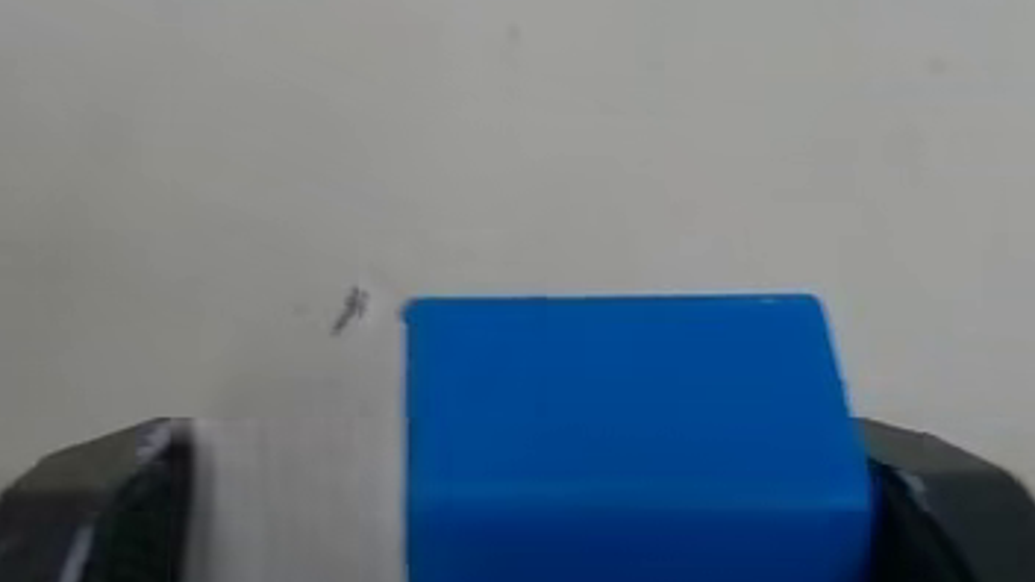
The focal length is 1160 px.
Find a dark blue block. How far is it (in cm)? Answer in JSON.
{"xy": [630, 501], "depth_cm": 7.3}
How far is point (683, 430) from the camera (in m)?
0.077
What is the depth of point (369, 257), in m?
0.119
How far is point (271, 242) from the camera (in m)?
0.121
